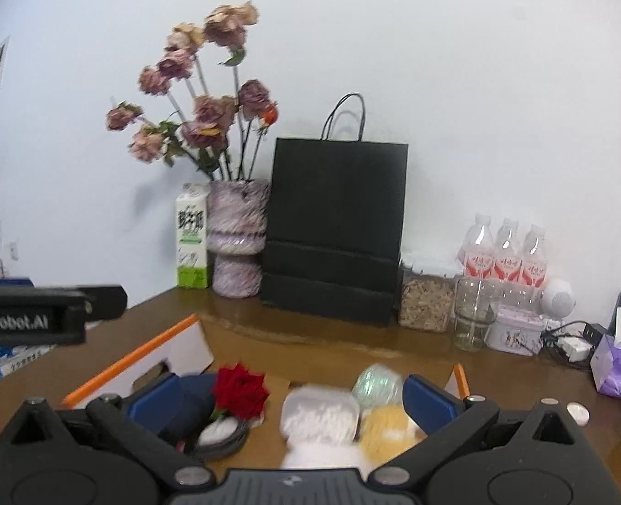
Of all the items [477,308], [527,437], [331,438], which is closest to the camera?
[527,437]

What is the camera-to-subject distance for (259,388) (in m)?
0.304

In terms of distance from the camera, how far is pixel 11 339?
0.090 m

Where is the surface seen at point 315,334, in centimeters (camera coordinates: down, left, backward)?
(13.5, -0.9, -55.0)

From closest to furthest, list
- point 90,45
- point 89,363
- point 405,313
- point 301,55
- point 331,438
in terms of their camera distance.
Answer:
point 331,438 < point 89,363 < point 405,313 < point 301,55 < point 90,45

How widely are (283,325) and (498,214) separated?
470 millimetres

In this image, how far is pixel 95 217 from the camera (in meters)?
0.915

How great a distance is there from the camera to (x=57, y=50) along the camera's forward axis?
33.77 inches

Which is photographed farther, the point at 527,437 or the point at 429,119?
the point at 429,119

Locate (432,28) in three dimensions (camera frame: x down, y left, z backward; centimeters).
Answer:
(-47.6, -25.6, -56.3)

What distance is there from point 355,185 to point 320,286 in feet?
0.632

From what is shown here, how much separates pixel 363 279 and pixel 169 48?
0.550m

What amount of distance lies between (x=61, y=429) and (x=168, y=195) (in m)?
0.843

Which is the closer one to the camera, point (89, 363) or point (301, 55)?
point (89, 363)

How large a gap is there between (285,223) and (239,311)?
186 millimetres

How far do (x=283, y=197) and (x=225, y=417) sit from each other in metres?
0.419

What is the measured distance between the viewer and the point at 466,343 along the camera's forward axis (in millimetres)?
520

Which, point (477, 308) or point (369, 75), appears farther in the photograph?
point (369, 75)

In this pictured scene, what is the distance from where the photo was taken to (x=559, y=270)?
0.574 m

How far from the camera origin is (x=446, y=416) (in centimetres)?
9.0

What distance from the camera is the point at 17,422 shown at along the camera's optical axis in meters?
0.053

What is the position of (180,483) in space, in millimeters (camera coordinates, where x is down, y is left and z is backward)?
(41, 23, -47)

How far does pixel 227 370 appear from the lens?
311mm
